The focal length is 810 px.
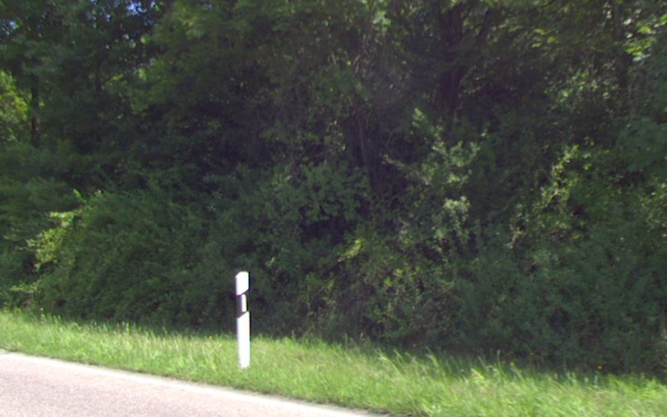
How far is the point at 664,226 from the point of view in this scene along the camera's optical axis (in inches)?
453

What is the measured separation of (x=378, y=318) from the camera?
12177 mm

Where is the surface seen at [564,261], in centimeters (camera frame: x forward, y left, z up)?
(1158, -332, -75)

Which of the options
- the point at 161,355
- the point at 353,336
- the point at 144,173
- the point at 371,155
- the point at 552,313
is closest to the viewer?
the point at 161,355

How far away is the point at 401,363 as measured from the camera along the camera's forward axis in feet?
31.7

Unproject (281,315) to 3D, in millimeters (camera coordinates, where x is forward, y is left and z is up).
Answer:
(13326, 857, -1729)

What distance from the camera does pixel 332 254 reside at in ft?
45.6

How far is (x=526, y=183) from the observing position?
41.4 ft

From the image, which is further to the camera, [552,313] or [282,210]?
[282,210]

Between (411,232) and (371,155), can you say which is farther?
(371,155)

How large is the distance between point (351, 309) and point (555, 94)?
6.27m

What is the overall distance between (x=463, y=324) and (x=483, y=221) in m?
2.02

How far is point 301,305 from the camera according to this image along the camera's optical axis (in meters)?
13.0

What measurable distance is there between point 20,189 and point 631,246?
14612 millimetres

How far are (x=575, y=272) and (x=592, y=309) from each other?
1.39 m

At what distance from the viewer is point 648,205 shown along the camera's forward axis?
38.4 ft

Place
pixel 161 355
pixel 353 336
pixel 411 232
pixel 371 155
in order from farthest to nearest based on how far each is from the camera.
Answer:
pixel 371 155 > pixel 411 232 > pixel 353 336 > pixel 161 355

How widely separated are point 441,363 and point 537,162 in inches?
200

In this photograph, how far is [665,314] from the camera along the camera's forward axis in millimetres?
10072

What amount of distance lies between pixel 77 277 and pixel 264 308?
486 cm

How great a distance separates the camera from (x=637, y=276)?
1027 cm

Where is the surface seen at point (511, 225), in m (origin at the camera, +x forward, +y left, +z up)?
(12.62, -2.80, -0.26)

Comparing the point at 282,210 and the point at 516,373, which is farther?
the point at 282,210
